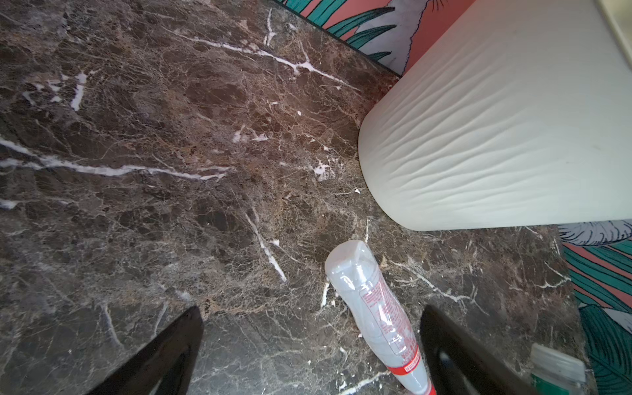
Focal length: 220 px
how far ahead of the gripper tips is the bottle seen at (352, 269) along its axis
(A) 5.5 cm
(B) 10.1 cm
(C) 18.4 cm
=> (B) 10.1 cm
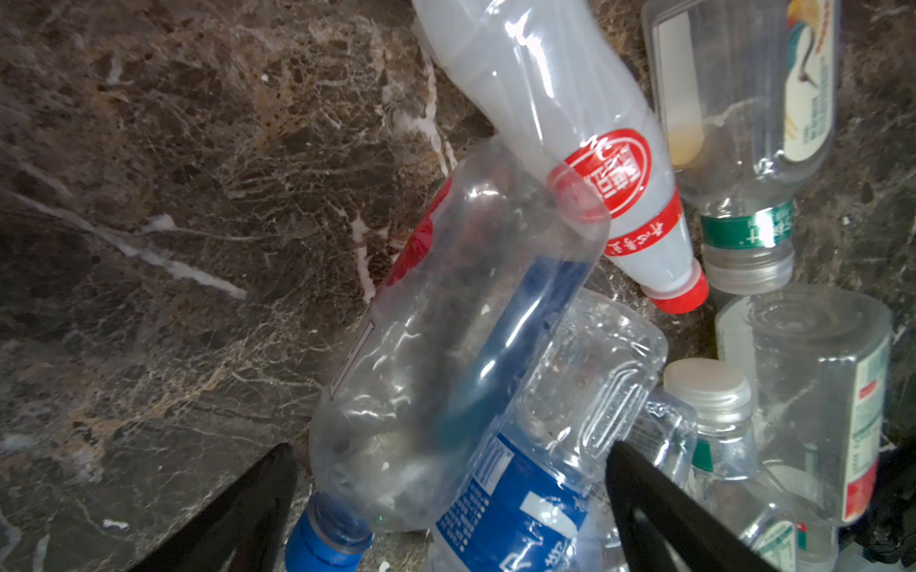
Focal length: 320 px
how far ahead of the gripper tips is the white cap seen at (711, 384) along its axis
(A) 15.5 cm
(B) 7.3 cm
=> (B) 7.3 cm
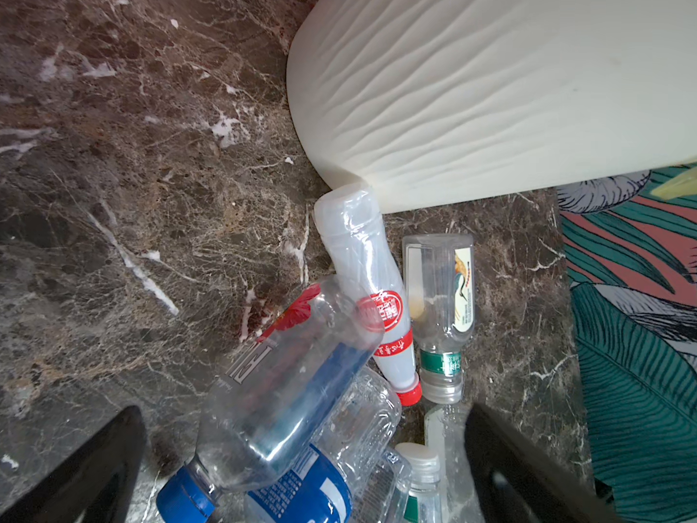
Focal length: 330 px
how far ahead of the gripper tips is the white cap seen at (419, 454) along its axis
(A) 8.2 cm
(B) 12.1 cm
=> (B) 12.1 cm
